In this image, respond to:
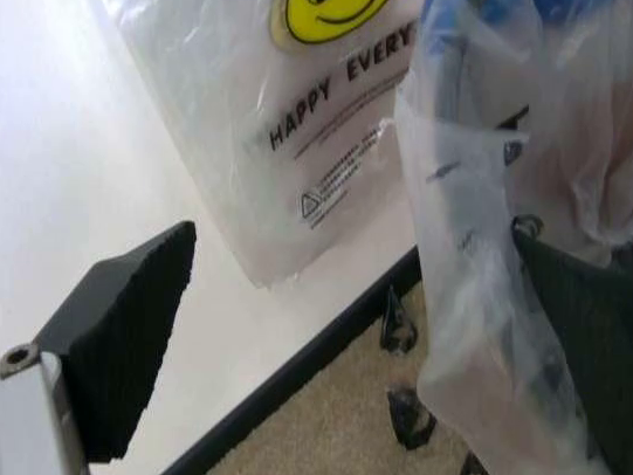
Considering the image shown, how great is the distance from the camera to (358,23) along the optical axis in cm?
33.4

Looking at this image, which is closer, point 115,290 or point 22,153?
point 115,290

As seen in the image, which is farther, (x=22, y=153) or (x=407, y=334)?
(x=407, y=334)

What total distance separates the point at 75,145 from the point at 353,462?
1.364 feet

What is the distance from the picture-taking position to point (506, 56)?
0.164 m

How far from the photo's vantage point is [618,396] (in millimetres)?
82

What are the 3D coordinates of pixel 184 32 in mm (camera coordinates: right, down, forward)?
(-98, -115, 281)

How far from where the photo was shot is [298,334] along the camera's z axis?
53.7 centimetres

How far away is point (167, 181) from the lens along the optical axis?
1.211 ft

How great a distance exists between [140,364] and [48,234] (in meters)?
0.321

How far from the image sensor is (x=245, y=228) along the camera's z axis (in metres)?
0.363

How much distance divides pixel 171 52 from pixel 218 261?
0.194 metres

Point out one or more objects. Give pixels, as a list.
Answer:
- garbage bag (477, 186)

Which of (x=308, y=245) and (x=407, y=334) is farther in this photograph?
(x=407, y=334)

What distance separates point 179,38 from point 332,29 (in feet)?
0.428

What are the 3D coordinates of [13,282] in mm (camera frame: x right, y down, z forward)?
(-280, 31, 347)

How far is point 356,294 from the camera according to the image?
0.551 metres

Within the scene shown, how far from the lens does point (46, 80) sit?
29.5 centimetres
